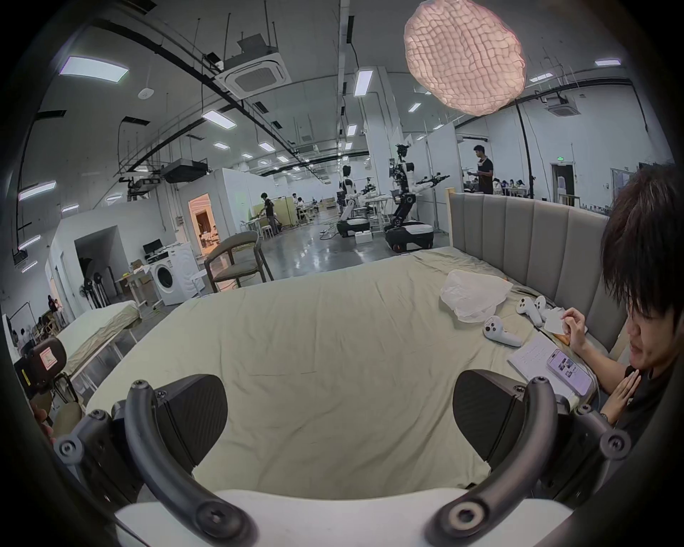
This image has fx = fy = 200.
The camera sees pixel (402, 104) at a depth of 5860 mm.
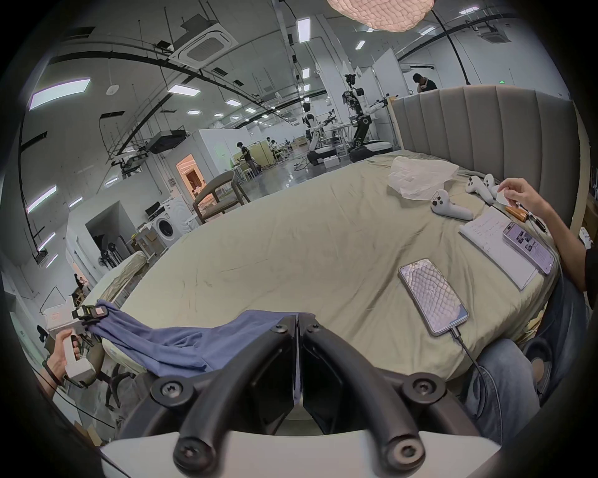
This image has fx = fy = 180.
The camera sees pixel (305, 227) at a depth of 602 mm.
